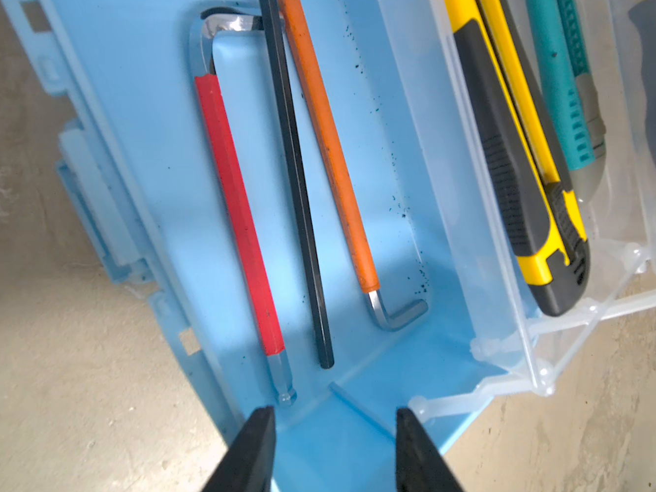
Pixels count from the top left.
1. Point (402, 460) nearer to the lens than point (531, 93)?
Yes.
2. Okay, point (241, 445) versus point (7, 151): which one's closer to the camera?
Point (241, 445).
3. Tell me the distance from the camera to point (301, 375). I need it in centimetres. No need to be exact.
18 centimeters.
4. How far off is point (56, 465) from whoever took this picture in centimetres? No need to be exact.
14 centimeters.
